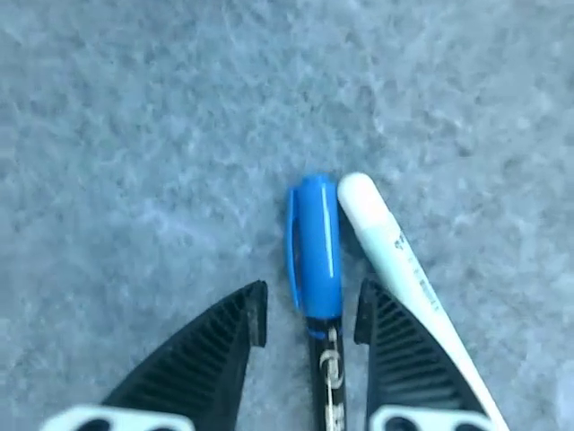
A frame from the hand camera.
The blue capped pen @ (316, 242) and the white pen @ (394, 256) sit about two centimetres from each other.
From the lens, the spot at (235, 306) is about eleven centimetres away.
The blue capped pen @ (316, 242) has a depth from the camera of twelve centimetres.
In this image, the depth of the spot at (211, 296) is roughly thirteen centimetres.
